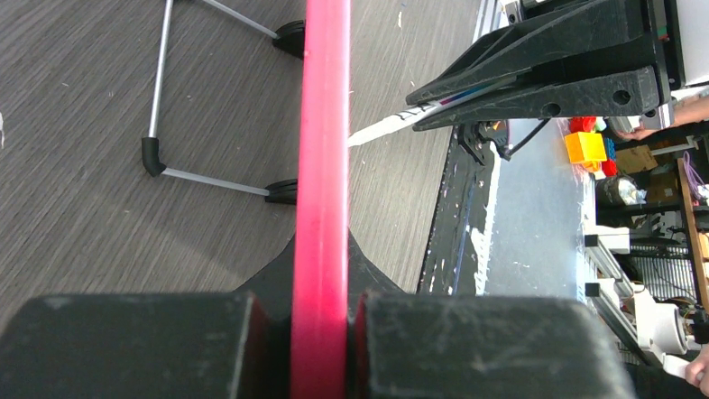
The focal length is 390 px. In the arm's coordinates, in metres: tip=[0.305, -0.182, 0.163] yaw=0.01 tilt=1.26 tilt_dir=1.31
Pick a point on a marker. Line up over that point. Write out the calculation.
Marker: at (416, 114)
Where the gripper would land: (175, 259)
Offset right in the image ~ 0.093 m
Offset up in the image ~ 0.087 m
Image right, in the arm's axes = (cos(yaw), sin(yaw)) = (cos(0.01), sin(0.01)) = (1.000, 0.010)
Image up, in the arm's axes = (-sin(yaw), cos(yaw)) = (-0.010, 1.000)
Move = offset right * image right + offset up * image up = 0.093 * (1.000, 0.010) + 0.087 * (-0.010, 1.000) = (0.092, 0.088) m
Goal = tip + move = (0.305, -0.182) + (0.092, 0.088) = (0.397, -0.094) m
Distance to move = sqrt(0.092**2 + 0.088**2) = 0.127 m
Already lined up (within 0.02 m)? 0.127 >= 0.02, so no
